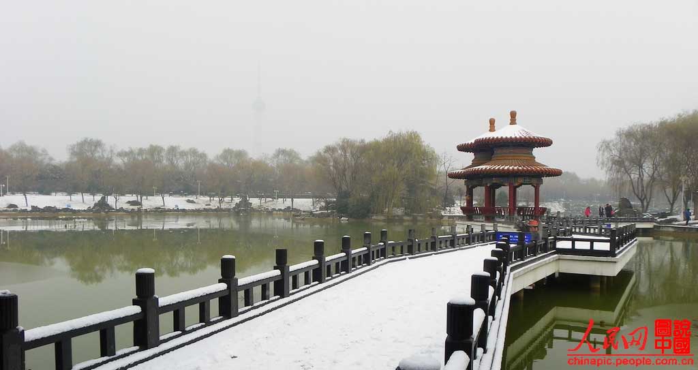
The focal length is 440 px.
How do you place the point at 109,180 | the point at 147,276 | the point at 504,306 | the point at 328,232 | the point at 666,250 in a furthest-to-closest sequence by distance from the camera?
the point at 109,180 > the point at 328,232 > the point at 666,250 > the point at 504,306 > the point at 147,276

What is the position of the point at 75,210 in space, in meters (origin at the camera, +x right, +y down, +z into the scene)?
(-34.78, 3.29, 55.31)

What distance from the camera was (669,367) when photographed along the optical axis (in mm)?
8656

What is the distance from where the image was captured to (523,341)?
10625 millimetres

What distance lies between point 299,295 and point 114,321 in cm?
371

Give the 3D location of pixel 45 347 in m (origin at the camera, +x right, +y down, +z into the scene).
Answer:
(-6.44, 3.44, 9.23)

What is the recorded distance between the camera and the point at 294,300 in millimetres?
7652

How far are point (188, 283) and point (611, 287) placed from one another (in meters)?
15.3

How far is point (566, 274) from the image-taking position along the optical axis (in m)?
16.7

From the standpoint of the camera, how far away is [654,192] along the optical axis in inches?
2156

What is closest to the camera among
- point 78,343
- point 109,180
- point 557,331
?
point 78,343

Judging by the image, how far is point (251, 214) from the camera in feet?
217

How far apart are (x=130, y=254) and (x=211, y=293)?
19.3m

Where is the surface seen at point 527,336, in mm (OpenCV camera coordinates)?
(4473, 3800, 10883)

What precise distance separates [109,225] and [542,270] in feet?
130

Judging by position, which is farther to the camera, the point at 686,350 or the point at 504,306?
the point at 686,350

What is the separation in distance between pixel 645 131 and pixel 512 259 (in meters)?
39.8

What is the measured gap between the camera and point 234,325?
6.19 meters

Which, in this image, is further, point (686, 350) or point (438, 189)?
point (438, 189)

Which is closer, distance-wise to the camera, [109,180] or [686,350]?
[686,350]

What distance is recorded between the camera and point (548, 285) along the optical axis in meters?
15.8

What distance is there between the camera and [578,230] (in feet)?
81.4

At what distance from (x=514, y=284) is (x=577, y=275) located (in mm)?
6490
